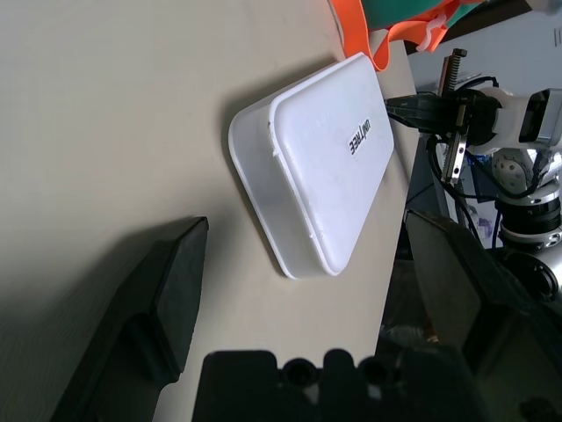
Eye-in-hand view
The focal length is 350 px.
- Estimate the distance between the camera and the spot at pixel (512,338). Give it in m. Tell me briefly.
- 0.072m or so.
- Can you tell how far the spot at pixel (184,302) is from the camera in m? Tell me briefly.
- Roughly 0.100m.
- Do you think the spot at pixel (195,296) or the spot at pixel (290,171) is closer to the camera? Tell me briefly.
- Looks like the spot at pixel (195,296).
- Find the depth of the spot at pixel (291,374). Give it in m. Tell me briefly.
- 0.062m, roughly.
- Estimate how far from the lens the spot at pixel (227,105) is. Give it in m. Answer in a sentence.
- The depth is 0.155m.
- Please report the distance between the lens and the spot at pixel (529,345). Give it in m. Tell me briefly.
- Around 0.067m.
